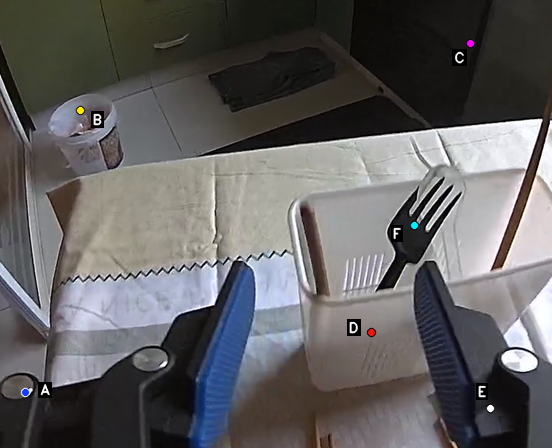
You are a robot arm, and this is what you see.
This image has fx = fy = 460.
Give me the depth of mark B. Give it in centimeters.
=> roughly 144.7cm
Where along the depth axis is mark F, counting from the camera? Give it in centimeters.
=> roughly 23.3cm
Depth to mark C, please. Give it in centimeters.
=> roughly 108.1cm
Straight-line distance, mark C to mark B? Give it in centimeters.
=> roughly 127.3cm
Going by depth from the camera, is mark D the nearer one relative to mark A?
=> no
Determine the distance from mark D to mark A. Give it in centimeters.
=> roughly 18.0cm
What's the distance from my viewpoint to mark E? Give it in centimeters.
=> roughly 6.9cm
